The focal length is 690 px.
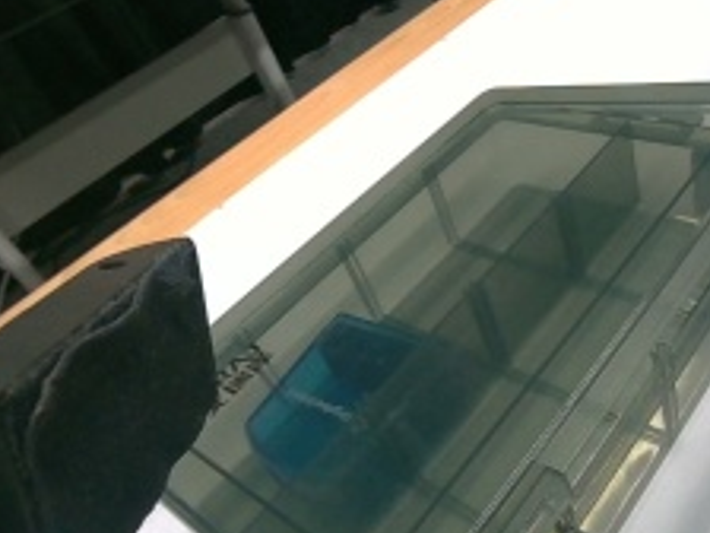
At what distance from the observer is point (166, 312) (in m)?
0.088

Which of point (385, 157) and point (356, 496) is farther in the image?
point (385, 157)

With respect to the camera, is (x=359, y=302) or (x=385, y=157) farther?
(x=385, y=157)

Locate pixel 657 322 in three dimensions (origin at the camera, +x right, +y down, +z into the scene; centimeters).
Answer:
(7.1, 1.3, 15.3)

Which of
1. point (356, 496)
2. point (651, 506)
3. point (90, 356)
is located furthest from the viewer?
point (356, 496)

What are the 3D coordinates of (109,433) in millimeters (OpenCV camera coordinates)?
(-25, 18, 78)

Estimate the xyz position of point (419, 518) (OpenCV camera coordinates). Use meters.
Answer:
(0.019, 0.074, 0.200)

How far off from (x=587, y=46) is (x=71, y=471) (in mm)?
396

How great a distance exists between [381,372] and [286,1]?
235.4cm

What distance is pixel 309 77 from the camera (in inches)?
93.35

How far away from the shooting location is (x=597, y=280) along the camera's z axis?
24.5 cm

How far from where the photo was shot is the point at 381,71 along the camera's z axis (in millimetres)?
527

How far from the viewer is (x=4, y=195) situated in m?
1.612

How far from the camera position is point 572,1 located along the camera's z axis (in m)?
0.459

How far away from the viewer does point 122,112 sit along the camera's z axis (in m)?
1.750

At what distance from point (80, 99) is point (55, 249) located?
1.348 ft

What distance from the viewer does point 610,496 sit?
0.513 ft

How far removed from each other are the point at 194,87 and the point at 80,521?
1880 mm

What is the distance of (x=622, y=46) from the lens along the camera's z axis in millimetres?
385

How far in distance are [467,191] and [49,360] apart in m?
0.235

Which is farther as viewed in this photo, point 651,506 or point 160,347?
point 651,506

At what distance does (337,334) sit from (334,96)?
0.314 m

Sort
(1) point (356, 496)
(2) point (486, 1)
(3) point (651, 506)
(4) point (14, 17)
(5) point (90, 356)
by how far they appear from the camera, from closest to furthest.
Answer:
(5) point (90, 356)
(3) point (651, 506)
(1) point (356, 496)
(2) point (486, 1)
(4) point (14, 17)
